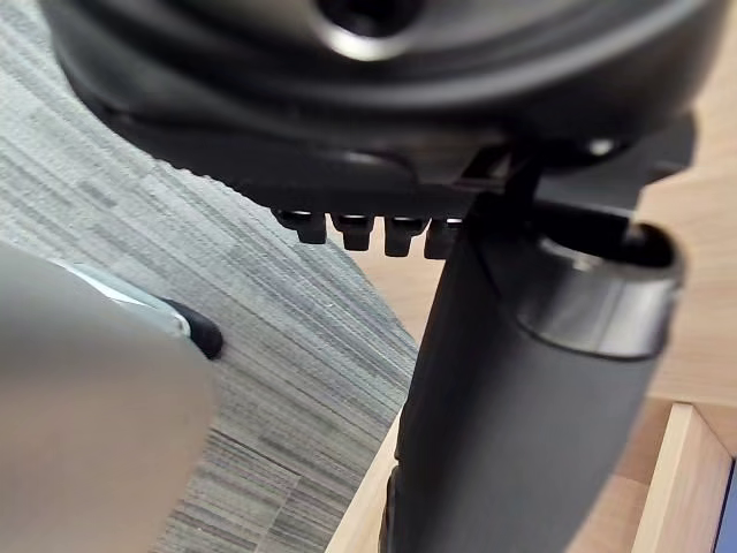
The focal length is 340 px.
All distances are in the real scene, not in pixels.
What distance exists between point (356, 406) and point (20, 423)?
1.921ft

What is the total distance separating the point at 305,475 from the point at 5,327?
1.921ft

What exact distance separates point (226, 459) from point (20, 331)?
0.51 meters

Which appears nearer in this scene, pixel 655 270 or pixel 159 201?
pixel 655 270

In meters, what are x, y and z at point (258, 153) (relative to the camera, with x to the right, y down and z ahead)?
(-0.019, -0.021, 0.051)

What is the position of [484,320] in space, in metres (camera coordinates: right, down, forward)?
(0.014, 0.004, 0.046)

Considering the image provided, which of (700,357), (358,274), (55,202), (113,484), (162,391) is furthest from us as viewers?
(358,274)

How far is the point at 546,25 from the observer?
0.116ft

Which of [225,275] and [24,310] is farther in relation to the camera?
[225,275]

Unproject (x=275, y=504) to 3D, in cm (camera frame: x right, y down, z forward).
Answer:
(-18.5, 36.4, 58.9)

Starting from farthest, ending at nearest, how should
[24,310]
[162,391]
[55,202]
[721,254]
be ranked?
[55,202] > [721,254] > [162,391] > [24,310]

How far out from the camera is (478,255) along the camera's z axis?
0.05 meters

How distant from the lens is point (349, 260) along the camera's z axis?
0.68 m

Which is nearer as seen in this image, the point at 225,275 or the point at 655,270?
the point at 655,270

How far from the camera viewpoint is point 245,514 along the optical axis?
0.56 meters

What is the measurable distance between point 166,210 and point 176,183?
0.05 meters

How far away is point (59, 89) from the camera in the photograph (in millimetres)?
472

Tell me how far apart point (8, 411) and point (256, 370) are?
0.48 metres

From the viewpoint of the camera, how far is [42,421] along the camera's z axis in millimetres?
128

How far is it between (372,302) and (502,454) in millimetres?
659

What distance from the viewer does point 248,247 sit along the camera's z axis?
590mm

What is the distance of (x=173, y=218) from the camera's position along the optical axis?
1.761ft

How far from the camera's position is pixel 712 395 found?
31.6cm
